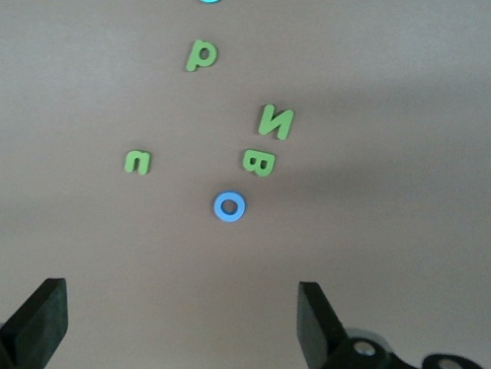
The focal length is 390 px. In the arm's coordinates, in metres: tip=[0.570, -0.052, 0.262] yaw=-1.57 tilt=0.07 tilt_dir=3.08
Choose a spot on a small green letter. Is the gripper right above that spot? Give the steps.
Small green letter: pixel (196, 61)
Where the gripper would land: (199, 172)
Offset right in the picture ≈ 0.000 m
Offset up in the picture ≈ 0.116 m
Picture right, in the arm's axes = (cos(yaw), sin(yaw)) = (cos(-1.57), sin(-1.57)) = (0.001, -1.000)
Picture up, in the arm's axes = (-sin(yaw), cos(yaw)) = (1.000, 0.001)
Move = offset right × picture right + offset up × picture up = 0.000 × (0.001, -1.000) + 0.116 × (1.000, 0.001) = (0.116, 0.000) m
Target = tip + move = (0.570, -0.052) + (0.116, 0.000) = (0.686, -0.052) m
Length of the move = √(0.116² + 0.000²) = 0.116 m
Lined up (within 0.02 m)? 0.116 ≥ 0.02, so no
